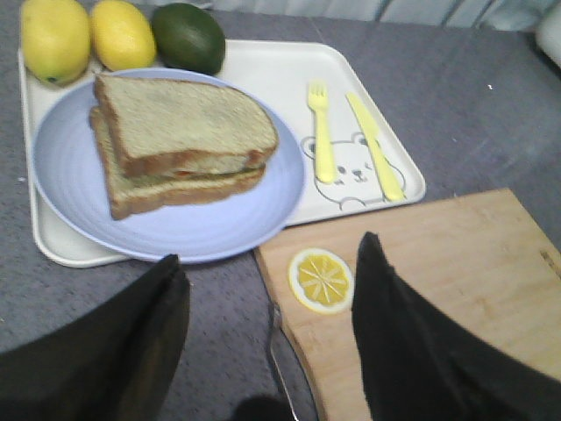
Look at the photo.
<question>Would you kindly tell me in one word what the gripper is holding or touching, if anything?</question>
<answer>Nothing</answer>
<question>How far apart are the green fruit at pixel (x=189, y=35) and the metal handle at pixel (x=283, y=382) in real space, point to point (m)?</question>
<answer>Somewhere around 0.332 meters.</answer>
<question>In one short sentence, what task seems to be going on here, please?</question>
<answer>The robot seems to be setting out or clearing a meal with a sandwich.</answer>
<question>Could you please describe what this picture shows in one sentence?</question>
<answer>A wrist camera looks down at a dark speckled surface with a sandwich on a pale blue plate, a white tray with a yellow fork and knife, some yellow and dark green fruit, and a wooden board with a lemon slice design, while dark gripper fingers show at the bottom.</answer>
